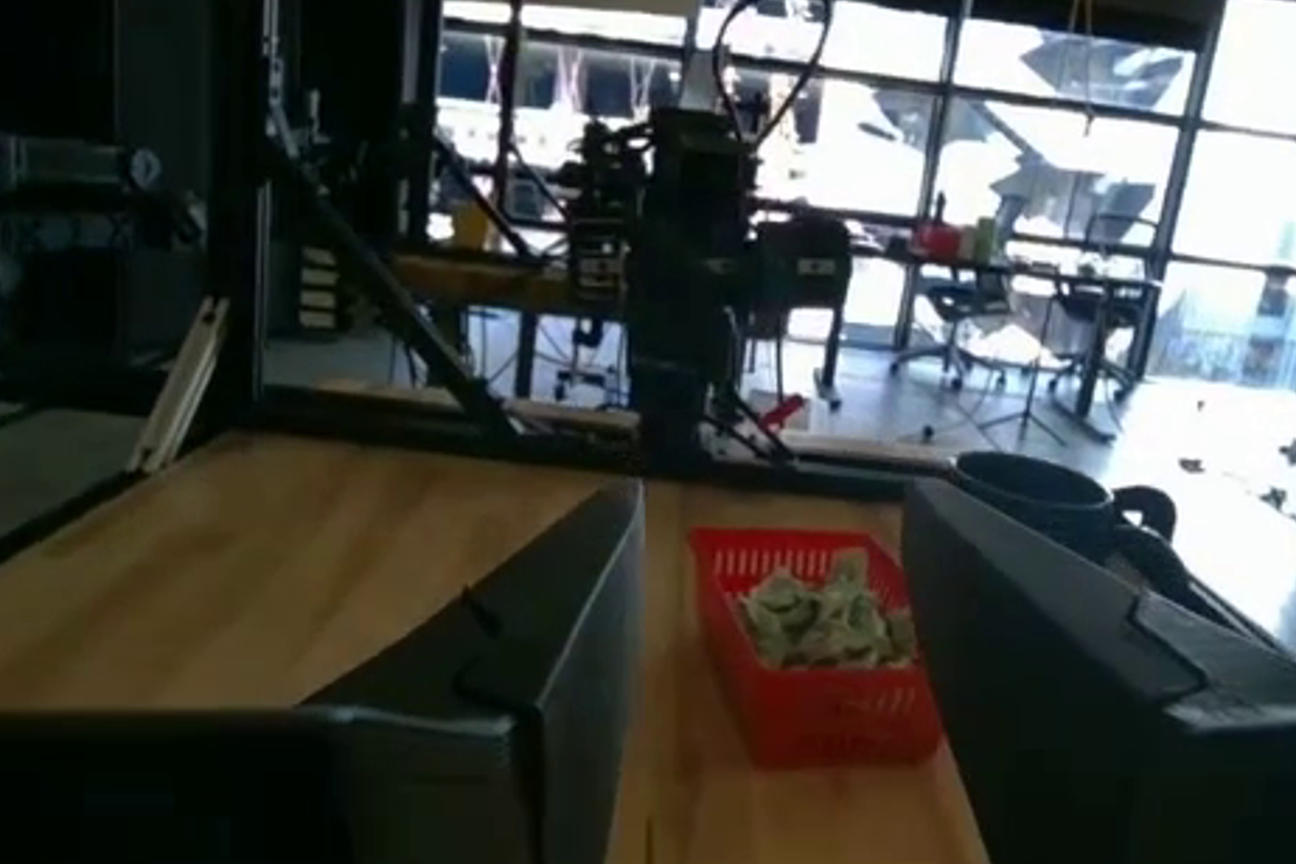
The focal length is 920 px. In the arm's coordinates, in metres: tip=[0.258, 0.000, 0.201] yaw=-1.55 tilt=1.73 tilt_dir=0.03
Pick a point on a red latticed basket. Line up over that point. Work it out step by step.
Red latticed basket: pixel (820, 716)
Where the gripper would land: below the picture
Offset right in the picture ≈ 0.056 m
Offset up in the picture ≈ 0.258 m
Picture right, in the arm's axes = (cos(yaw), sin(yaw)) = (cos(-1.55), sin(-1.55)) = (0.021, -1.000)
Picture up, in the arm's axes = (-sin(yaw), cos(yaw)) = (1.000, 0.021)
Move = offset right · picture right + offset up · picture up = 0.056 · (0.021, -1.000) + 0.258 · (1.000, 0.021) = (0.259, -0.051) m
Goal = tip + move = (0.258, 0.000) + (0.259, -0.051) = (0.517, -0.051) m
Distance to move = √(0.259² + (-0.051)²) = 0.264 m
Already lined up (within 0.02 m)? 0.264 ≥ 0.02, so no
